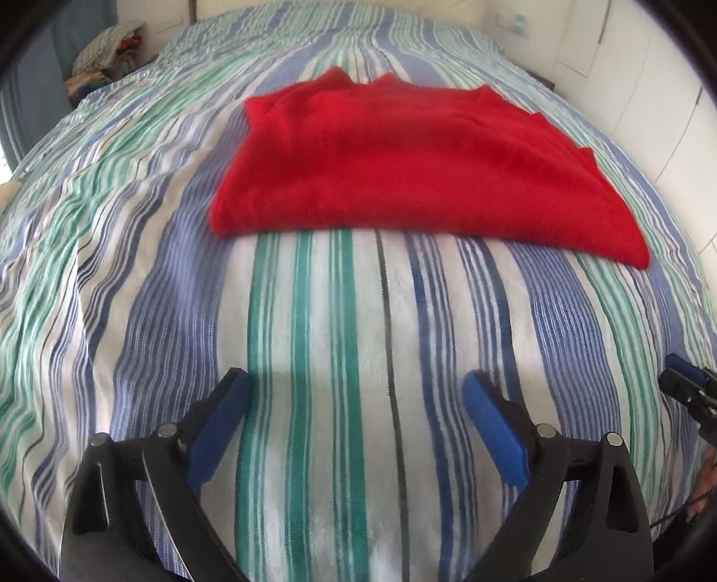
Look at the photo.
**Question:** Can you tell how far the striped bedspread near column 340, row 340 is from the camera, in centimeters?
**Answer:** Roughly 10.6 cm

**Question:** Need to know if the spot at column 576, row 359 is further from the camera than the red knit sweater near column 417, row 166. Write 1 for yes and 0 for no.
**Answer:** 0

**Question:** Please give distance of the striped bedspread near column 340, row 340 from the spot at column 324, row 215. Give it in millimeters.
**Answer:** Roughly 64 mm

